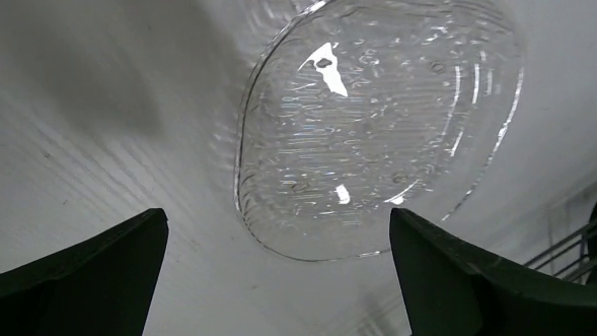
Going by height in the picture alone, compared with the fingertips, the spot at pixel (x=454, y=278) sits lower.
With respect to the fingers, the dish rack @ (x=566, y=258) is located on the right.
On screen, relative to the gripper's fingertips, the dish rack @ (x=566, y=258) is lower.
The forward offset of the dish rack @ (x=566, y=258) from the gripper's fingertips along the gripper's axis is 3.2 in.
